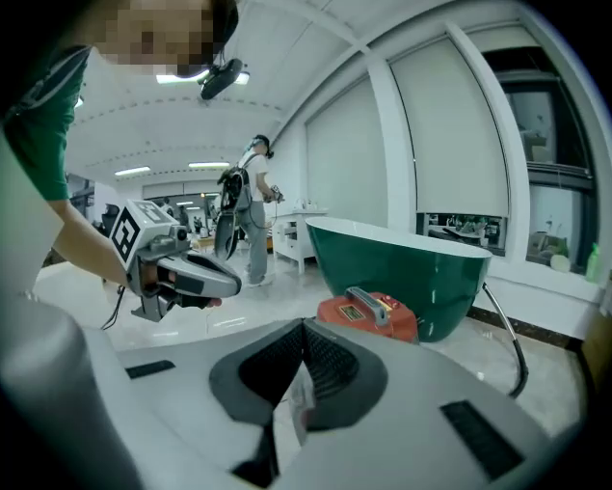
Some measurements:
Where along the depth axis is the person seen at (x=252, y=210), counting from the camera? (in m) 1.2 metres.
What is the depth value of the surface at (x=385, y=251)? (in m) 0.6 metres.
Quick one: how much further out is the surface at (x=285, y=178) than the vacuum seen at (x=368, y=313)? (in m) 2.5 metres.
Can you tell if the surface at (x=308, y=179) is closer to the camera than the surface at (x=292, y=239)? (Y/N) N.
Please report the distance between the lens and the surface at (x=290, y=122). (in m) 2.4 metres.
